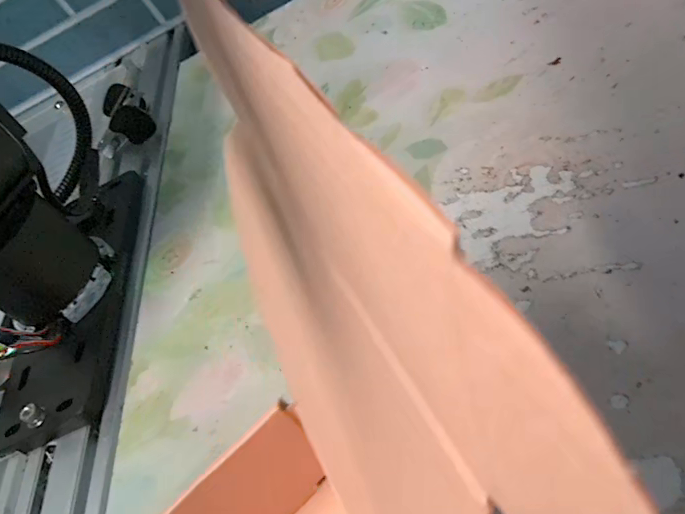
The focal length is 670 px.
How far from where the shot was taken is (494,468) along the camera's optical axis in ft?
0.268

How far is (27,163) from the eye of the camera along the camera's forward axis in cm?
41.8

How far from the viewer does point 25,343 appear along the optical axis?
451mm

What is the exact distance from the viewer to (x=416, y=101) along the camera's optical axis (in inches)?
16.72

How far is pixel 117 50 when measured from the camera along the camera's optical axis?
71.4 cm

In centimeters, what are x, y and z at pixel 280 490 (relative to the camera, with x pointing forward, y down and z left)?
(27.0, 8.6, 2.1)

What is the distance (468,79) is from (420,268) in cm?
35.2

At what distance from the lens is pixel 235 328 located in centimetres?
38.6

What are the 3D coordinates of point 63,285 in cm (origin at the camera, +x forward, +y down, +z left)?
(44.5, 1.8, 15.9)

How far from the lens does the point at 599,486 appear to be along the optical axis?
0.064 meters

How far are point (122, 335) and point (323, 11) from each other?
0.288 metres

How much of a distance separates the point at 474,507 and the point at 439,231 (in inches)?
1.40

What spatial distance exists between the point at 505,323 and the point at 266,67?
0.067m

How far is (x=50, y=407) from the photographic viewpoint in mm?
413

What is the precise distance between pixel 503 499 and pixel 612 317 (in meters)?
0.202

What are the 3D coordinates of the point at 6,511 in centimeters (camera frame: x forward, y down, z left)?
(38.9, 12.6, 17.0)

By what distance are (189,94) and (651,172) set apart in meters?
0.410

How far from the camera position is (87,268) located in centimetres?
45.5
